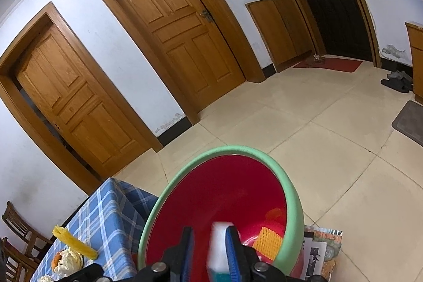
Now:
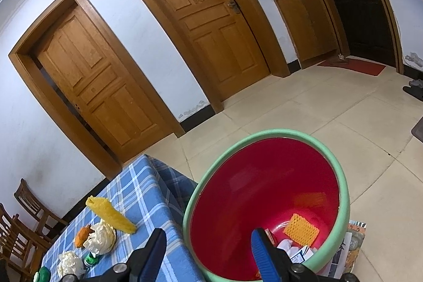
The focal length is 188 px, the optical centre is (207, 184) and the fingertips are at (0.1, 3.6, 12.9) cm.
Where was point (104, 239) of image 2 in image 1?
[70, 265]
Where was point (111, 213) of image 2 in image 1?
[72, 242]
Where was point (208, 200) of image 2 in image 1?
[165, 223]
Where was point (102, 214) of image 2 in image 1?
[66, 242]
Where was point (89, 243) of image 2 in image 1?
[58, 269]
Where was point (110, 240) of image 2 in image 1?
[77, 265]
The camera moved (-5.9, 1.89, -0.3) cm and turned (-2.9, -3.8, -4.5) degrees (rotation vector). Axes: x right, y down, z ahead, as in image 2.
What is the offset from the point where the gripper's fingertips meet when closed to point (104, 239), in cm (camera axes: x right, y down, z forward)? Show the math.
Same point in image 1: (70, 265)
Lens distortion: too large to triangulate
Depth by eye ≈ 25.1 cm
Right of the camera ≈ -16.0 cm
Down from the camera ≈ 8.7 cm
From the fingertips = (right, down, depth) - fingertips = (-16.0, 8.7, 25.1) - (0.1, 3.6, 12.9) = (-16.1, 5.1, 12.2) cm
Between the fingers? no
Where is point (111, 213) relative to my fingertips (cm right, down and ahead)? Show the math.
Same point in image 1: (72, 242)
Lens distortion: too large to triangulate
Depth by eye ≈ 23.8 cm
Right of the camera ≈ -13.5 cm
Down from the camera ≈ 4.2 cm
From the fingertips = (right, down, depth) - fingertips = (-13.5, 4.2, 23.8) - (0.1, 3.6, 12.9) = (-13.6, 0.6, 10.9) cm
Between the fingers? no
